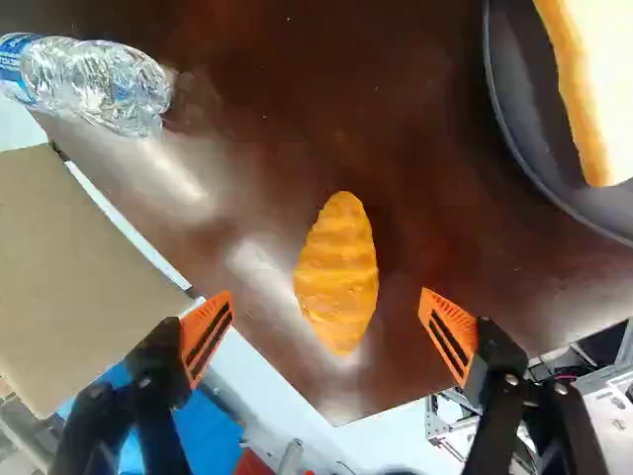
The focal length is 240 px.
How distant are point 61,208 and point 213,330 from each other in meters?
0.54

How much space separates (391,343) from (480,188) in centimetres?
14.6

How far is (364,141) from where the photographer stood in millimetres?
162

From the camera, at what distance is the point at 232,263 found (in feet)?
0.78

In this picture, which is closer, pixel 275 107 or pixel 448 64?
pixel 448 64

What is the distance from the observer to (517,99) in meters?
0.12

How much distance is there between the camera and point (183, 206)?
231 mm

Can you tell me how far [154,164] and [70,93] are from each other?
7.2cm

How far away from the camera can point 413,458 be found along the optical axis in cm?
135.7

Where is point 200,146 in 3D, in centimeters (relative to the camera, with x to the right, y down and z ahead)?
(-10.8, -8.5, 20.3)

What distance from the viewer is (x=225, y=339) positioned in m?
1.50

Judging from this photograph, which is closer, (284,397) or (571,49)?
(571,49)

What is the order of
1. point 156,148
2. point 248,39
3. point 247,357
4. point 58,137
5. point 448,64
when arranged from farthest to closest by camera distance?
point 247,357, point 58,137, point 156,148, point 248,39, point 448,64

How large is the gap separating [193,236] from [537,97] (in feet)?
0.93

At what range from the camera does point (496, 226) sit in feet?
0.51

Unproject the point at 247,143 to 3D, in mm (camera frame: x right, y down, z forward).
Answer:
(-63, -82, 189)

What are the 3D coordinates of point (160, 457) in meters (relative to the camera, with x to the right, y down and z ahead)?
(-0.056, 0.072, 0.078)

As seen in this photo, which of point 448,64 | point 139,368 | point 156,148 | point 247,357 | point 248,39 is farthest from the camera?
point 247,357

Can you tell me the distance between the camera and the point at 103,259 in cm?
44.7

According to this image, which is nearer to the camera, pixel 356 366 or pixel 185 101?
pixel 185 101

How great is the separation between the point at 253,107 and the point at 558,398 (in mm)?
240

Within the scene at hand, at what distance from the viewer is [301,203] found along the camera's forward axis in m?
0.19

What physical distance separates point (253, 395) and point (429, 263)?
6.150 feet
